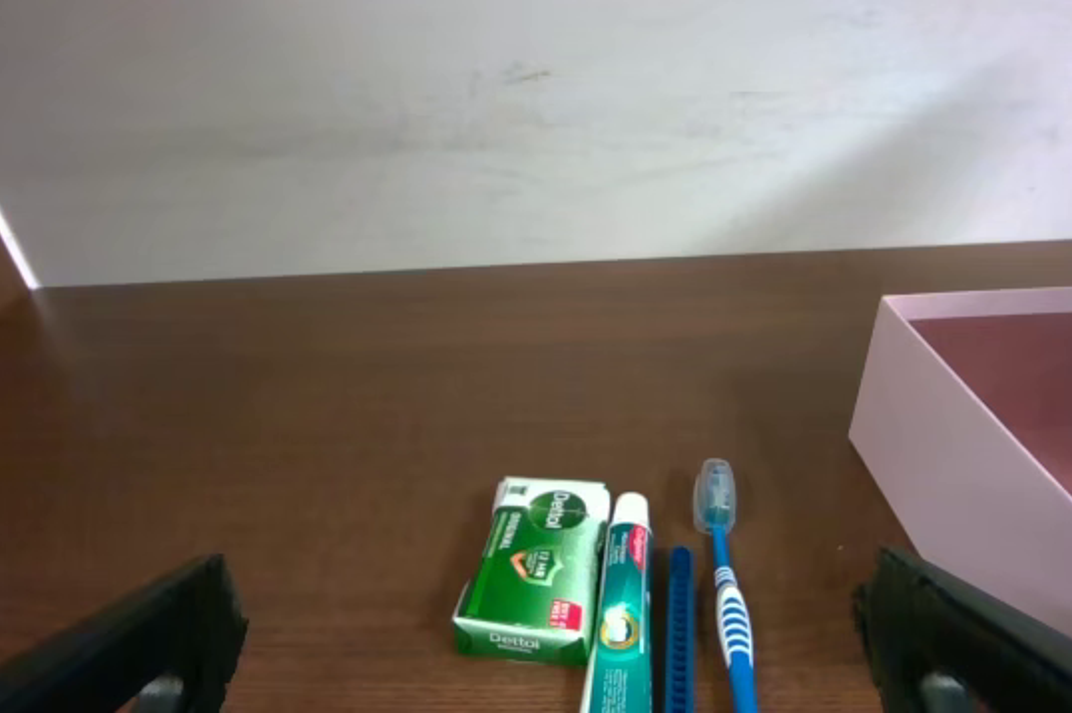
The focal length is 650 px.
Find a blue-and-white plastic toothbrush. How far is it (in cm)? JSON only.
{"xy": [716, 484], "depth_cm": 32.5}
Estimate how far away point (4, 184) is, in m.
0.606
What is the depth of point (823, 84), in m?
0.543
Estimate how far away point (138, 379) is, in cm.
49.2
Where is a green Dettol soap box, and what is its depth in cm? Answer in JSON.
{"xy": [525, 614], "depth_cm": 26.1}
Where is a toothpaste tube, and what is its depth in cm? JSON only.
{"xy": [618, 682], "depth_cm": 24.7}
